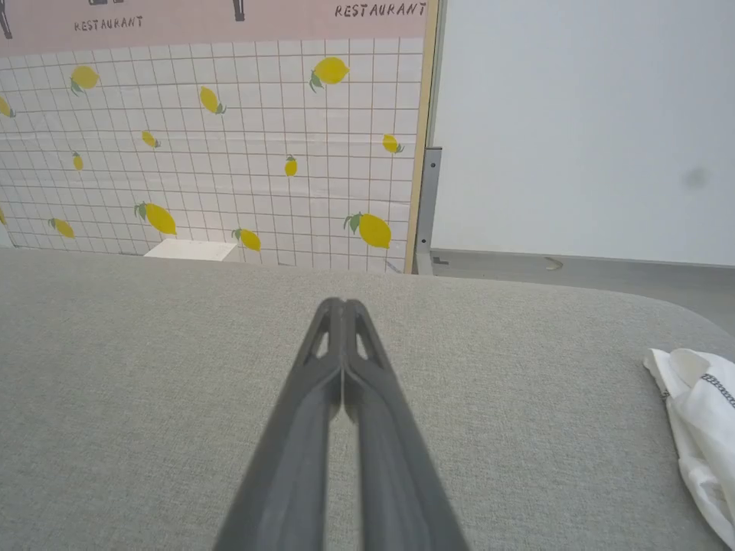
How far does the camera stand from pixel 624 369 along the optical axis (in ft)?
1.066

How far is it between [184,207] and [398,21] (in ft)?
2.214

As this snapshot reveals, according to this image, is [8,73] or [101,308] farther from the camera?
[8,73]

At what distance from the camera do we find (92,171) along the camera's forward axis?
943 millimetres

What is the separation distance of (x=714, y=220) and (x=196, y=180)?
4.391ft

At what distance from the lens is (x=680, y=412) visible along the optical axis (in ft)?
0.881

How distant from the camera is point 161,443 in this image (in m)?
0.235

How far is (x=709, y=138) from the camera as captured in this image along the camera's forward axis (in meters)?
0.940

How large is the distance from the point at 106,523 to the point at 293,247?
83.7 cm

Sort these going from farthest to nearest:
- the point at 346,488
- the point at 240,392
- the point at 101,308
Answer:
the point at 101,308 > the point at 240,392 > the point at 346,488

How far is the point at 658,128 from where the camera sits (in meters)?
0.939

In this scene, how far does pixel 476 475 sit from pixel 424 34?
78.0 cm

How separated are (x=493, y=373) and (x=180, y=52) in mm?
898

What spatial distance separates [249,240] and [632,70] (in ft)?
3.253

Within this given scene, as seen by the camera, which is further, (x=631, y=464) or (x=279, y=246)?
(x=279, y=246)

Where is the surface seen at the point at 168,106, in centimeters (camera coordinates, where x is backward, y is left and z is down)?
(-84.2, 47.0, -40.0)

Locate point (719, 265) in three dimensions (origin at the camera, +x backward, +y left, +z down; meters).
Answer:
(-1.094, -0.954, -0.026)

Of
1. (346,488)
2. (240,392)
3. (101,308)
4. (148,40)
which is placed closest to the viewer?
(346,488)

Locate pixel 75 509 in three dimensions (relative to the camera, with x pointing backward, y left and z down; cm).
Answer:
(-19.5, 16.7, 13.5)

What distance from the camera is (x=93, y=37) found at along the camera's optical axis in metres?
0.774

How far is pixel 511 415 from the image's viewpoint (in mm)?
273

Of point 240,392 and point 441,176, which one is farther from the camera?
point 441,176

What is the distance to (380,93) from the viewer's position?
796 mm
